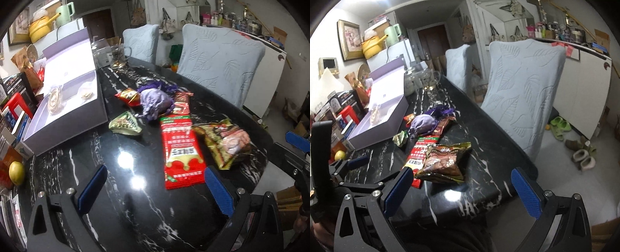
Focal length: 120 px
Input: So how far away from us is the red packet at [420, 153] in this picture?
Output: Maybe 23.6 centimeters.
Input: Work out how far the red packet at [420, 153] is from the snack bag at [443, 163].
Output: Just about 9.2 centimeters.
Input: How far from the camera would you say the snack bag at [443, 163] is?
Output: Approximately 16.8 centimeters.
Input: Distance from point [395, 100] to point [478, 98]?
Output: They're about 152.3 centimeters apart.
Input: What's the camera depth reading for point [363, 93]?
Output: Approximately 47.3 centimeters.
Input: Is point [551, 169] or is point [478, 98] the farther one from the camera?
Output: Point [478, 98] is the farther one.
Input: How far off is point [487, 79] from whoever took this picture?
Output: Estimated at 202.5 centimeters.
